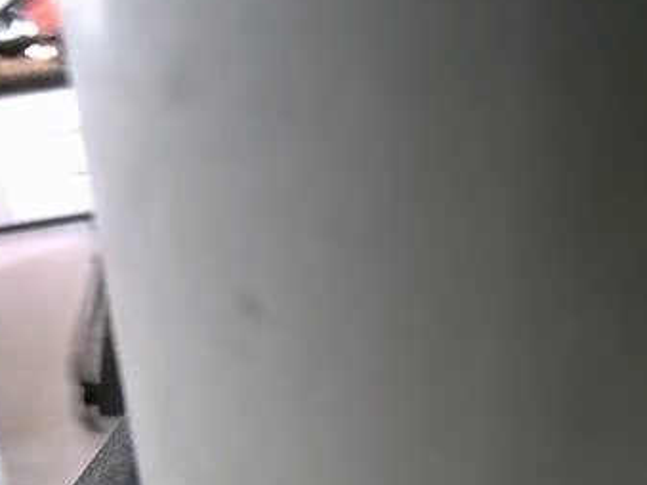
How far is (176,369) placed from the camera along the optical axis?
56mm

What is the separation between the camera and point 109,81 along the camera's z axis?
0.05m

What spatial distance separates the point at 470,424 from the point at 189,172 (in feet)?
0.08

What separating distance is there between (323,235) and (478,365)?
1.3cm

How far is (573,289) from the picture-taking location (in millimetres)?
46

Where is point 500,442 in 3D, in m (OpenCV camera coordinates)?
(0.012, 0.013, 0.050)

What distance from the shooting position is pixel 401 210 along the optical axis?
0.149 feet

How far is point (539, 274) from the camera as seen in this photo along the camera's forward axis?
0.149 feet

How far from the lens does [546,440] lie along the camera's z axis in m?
0.05

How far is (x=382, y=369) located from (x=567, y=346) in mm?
12

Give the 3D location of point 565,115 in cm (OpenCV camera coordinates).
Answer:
(1.3, -0.7, 4.2)

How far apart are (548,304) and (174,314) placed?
25 millimetres

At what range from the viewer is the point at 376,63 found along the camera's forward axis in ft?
0.14

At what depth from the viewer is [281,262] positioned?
48 mm

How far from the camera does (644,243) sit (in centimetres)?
4.4

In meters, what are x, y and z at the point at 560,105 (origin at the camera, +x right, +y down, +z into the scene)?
(0.013, -0.007, 0.042)
